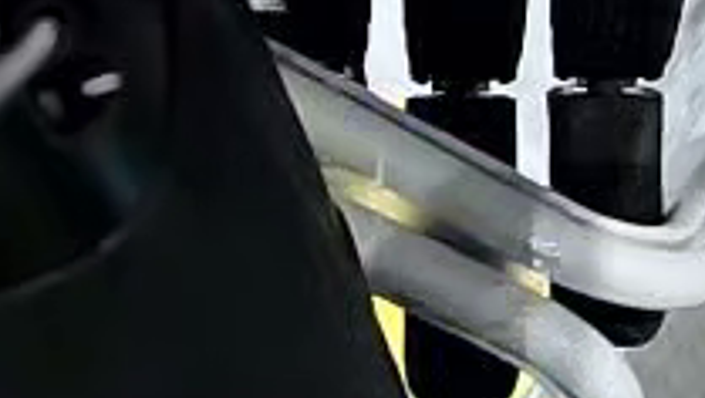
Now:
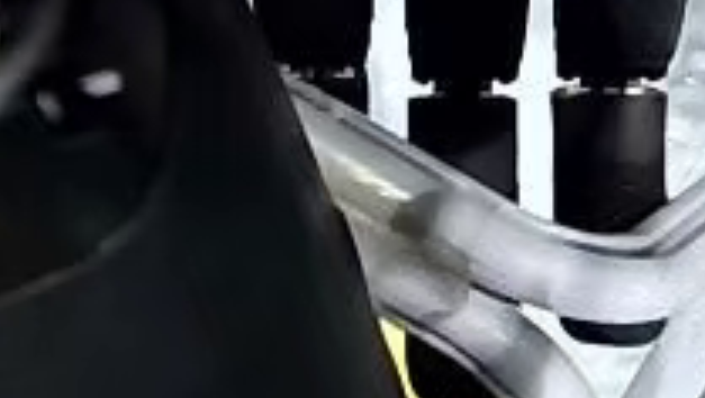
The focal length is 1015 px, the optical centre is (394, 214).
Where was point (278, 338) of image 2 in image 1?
on the gripper
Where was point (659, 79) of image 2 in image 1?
on the gripper
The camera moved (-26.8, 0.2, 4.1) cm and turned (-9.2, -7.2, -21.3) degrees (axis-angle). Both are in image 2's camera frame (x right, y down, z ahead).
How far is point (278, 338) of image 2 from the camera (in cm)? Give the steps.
In image 1: it moves with the camera, so can't triangulate
Estimated depth ≈ 6.8 cm
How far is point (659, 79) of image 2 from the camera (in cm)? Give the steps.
In image 1: it moves with the camera, so can't triangulate
Estimated depth ≈ 12.0 cm
